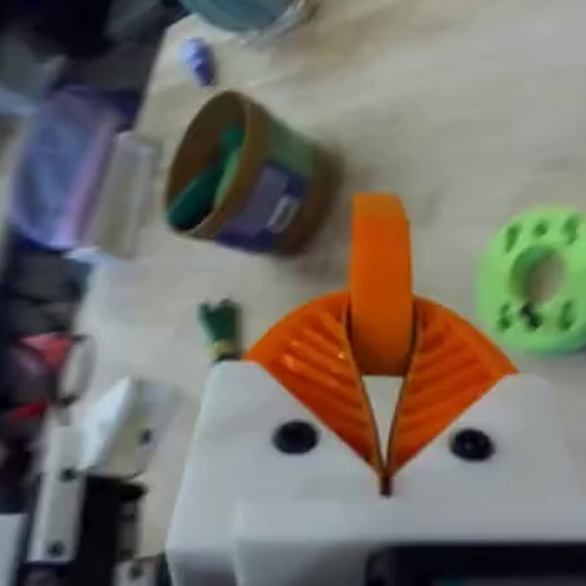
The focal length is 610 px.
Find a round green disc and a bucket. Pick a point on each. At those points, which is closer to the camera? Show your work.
Round green disc: pixel (553, 325), depth ≈ 32.8 cm
Bucket: pixel (273, 190), depth ≈ 50.8 cm
Comparison: 32.8 < 50.8
Closer to the camera: round green disc
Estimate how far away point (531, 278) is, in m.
0.366
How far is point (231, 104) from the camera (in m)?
0.534
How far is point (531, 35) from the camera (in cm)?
43.3
